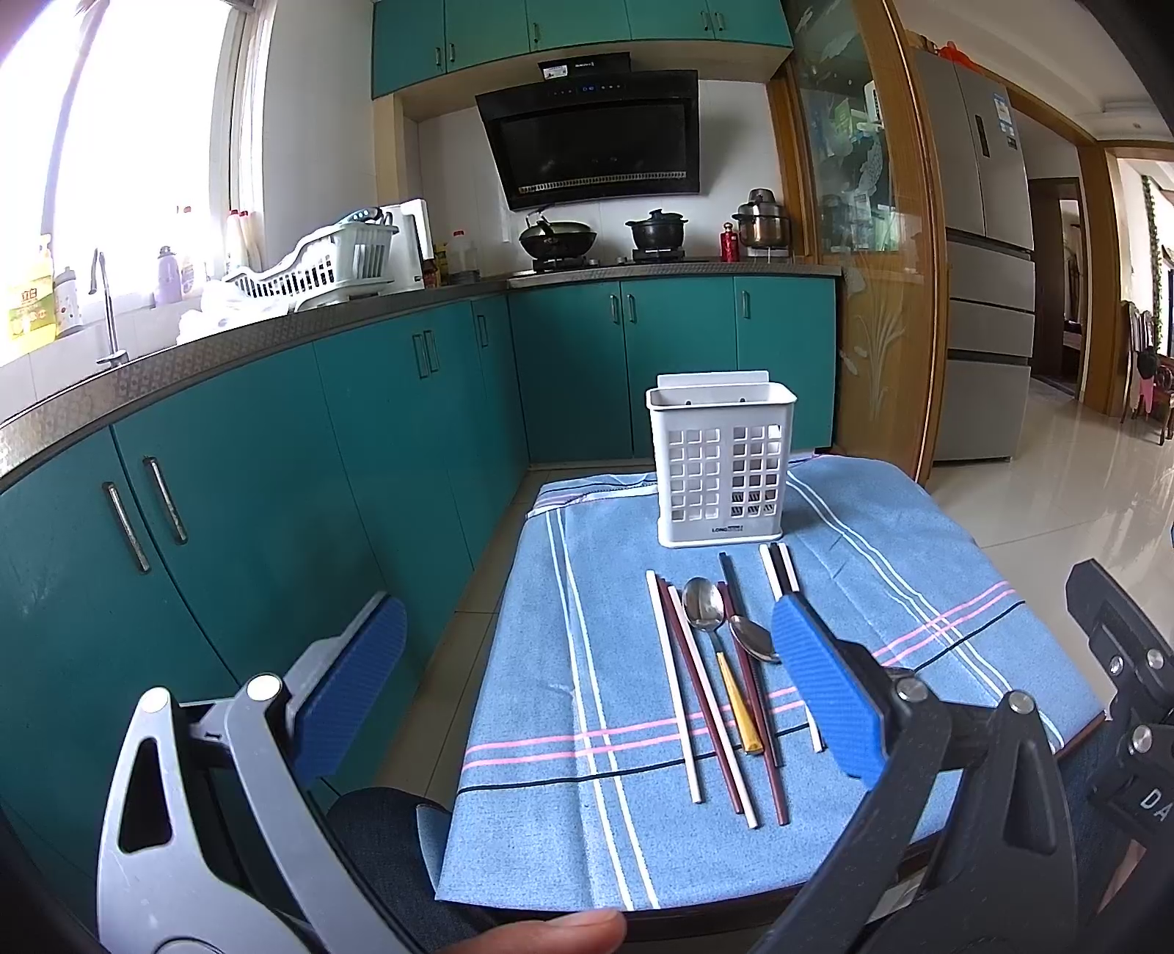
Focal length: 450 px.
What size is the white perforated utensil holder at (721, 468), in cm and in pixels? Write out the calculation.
Real span ≈ 18.4 cm
Opposite edges: (720, 373), (730, 543)
Span in the image = √((730 - 720)² + (543 - 373)²) = 170 px
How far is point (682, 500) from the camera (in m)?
0.46
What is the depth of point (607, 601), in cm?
41.1
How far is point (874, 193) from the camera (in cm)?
105.8
